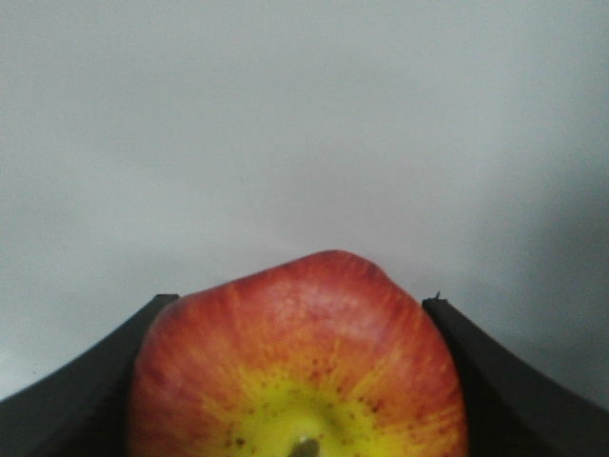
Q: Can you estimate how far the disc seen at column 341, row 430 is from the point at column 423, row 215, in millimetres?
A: I can't answer that: there isn't a disc in the photo.
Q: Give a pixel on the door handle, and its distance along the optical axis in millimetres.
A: No door handle in view, so I can't say.
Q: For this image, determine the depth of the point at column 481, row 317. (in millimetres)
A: About 138 millimeters
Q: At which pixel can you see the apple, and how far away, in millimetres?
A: column 300, row 372, 81 millimeters
